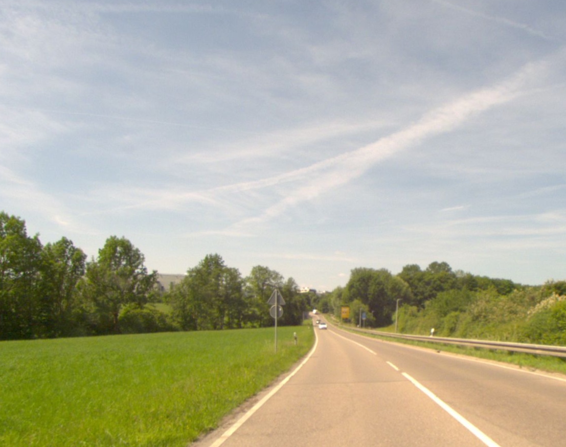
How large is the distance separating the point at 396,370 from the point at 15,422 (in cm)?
1060

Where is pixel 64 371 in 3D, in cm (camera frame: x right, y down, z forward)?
(-669, 465, 1506)

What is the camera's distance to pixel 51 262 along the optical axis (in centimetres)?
6906

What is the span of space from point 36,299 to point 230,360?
56789 millimetres

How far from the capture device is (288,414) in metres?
8.18

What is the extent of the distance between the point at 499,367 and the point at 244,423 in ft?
35.5

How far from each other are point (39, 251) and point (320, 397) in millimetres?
68494

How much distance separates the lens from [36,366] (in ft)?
57.3

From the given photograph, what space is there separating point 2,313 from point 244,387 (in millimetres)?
67689

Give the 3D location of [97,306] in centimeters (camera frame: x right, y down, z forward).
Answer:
(-3057, 1459, 8325)

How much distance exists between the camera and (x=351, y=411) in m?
8.11

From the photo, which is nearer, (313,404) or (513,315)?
(313,404)

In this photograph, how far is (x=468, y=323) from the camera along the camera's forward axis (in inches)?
1293

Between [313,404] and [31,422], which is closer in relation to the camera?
[31,422]

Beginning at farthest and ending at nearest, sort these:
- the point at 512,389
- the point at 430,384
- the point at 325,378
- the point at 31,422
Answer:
the point at 325,378, the point at 430,384, the point at 512,389, the point at 31,422

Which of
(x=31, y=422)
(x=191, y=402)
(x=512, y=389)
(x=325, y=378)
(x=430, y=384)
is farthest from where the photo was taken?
(x=325, y=378)

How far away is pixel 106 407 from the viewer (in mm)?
9047

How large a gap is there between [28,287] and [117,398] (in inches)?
3009

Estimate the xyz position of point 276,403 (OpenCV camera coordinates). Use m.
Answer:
(-0.12, 3.75, 9.38)

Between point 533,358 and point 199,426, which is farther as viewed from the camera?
point 533,358

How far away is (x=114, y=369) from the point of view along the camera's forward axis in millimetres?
15274

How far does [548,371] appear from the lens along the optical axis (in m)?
12.0

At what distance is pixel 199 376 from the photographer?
14140 millimetres
